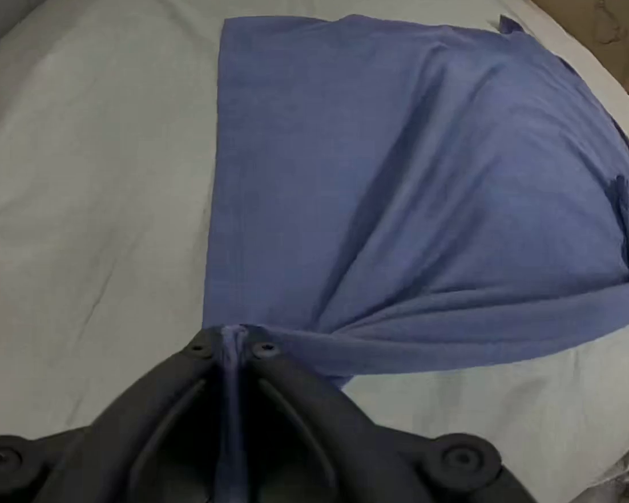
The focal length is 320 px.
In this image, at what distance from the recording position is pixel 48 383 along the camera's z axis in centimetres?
13.7

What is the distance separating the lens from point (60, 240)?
0.579 feet

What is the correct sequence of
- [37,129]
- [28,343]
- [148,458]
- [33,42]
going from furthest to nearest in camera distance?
[33,42]
[37,129]
[28,343]
[148,458]

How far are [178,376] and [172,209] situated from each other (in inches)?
6.04

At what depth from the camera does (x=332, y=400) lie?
0.076 m

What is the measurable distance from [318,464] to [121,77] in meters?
0.364

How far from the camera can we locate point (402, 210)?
217mm

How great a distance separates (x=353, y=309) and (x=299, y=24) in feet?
1.129

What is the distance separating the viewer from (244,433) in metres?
0.092

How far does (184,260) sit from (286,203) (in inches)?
3.07

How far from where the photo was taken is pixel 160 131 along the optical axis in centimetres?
23.3

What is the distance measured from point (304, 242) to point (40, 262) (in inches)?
7.15

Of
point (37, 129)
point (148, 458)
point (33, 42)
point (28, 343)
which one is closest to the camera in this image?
point (148, 458)

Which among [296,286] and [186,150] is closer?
[296,286]

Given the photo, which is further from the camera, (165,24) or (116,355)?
(165,24)

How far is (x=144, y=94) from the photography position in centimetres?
25.2

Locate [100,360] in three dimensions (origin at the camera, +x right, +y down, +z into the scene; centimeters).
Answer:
(-11.6, 6.8, 15.1)

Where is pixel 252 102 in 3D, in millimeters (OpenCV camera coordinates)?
(-51, -131, 260)

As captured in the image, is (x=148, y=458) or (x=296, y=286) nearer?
(x=148, y=458)

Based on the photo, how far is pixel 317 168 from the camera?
234mm

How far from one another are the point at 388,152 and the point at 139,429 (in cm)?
24.1

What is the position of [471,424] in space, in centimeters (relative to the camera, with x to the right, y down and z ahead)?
(10.0, 10.6, 17.2)

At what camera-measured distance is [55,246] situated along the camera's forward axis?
17.4cm
